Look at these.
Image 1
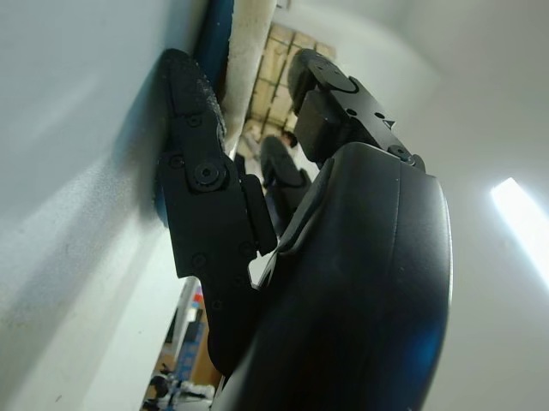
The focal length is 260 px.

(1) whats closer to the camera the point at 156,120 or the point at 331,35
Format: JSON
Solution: {"estimate": "point at 156,120"}
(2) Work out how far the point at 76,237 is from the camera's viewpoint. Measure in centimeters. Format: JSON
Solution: {"estimate_cm": 7.8}
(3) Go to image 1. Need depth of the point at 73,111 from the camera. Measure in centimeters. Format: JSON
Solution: {"estimate_cm": 5.9}
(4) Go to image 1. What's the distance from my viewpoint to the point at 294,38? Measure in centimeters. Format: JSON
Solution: {"estimate_cm": 334.9}
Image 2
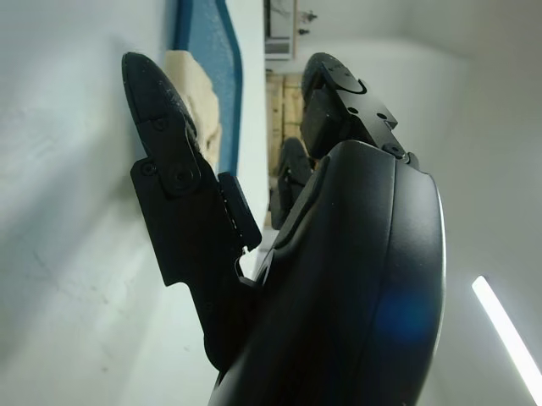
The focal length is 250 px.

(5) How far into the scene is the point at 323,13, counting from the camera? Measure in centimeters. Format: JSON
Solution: {"estimate_cm": 357.0}
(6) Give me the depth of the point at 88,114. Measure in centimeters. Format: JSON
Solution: {"estimate_cm": 11.8}
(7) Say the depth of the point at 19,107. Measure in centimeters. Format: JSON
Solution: {"estimate_cm": 8.7}
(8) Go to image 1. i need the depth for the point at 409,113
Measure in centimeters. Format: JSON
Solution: {"estimate_cm": 356.4}
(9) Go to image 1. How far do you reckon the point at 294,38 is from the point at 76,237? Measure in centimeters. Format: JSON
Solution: {"estimate_cm": 392.7}
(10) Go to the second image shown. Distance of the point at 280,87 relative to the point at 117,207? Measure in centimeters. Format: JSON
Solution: {"estimate_cm": 368.1}
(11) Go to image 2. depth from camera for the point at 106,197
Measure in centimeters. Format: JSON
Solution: {"estimate_cm": 13.4}
